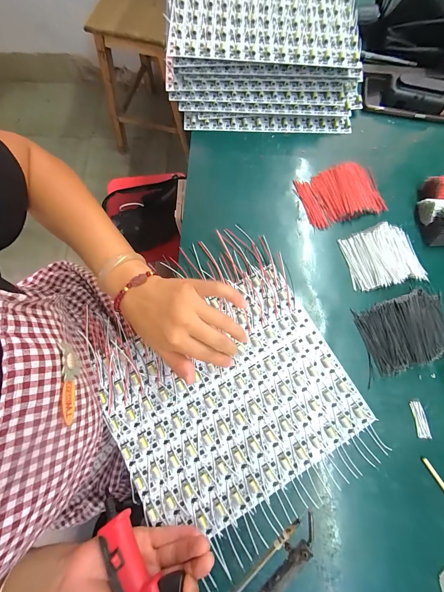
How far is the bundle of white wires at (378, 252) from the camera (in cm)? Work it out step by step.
Endpoints: (349, 272), (414, 249)
True size ≈ 10.1 cm
Size in pixels = √((414 - 349)² + (272 - 249)²) = 69 px
Focal length ≈ 260 px
Depth = focal length · true size / size in pixels = 260 · 10.1 / 69 = 38.1 cm
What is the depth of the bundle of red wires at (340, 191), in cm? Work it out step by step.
Endpoints: (304, 209), (374, 183)
True size ≈ 11.7 cm
Size in pixels = √((374 - 304)² + (209 - 183)²) = 75 px
Depth = focal length · true size / size in pixels = 260 · 11.7 / 75 = 40.6 cm
